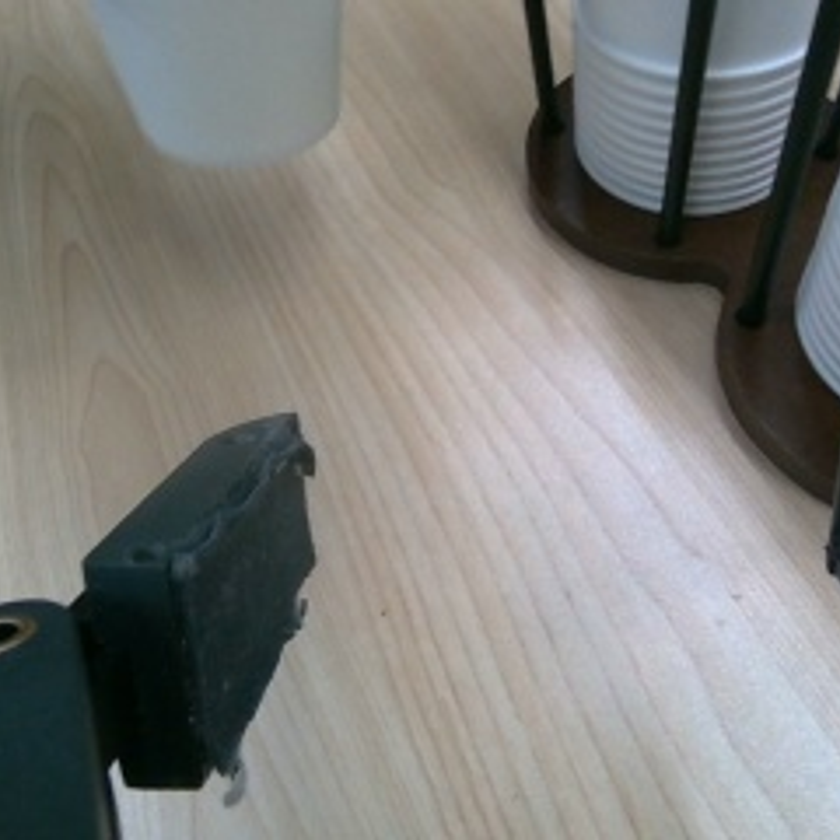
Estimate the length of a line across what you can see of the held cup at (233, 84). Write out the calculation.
Actual span ≈ 5.3 cm
Edges: (120, 84), (337, 84)
Span in the image = 337 − 120 = 217 px
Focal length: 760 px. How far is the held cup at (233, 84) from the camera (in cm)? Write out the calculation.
Depth = focal length × actual span / span in the image = 760 × 5.3 / 217 = 18.6 cm
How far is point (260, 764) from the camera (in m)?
0.177
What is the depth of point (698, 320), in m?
0.231
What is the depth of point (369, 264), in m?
0.255
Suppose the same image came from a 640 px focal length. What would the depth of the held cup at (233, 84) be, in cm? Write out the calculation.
Depth = focal length × actual span / span in the image = 640 × 5.3 / 217 = 15.6 cm
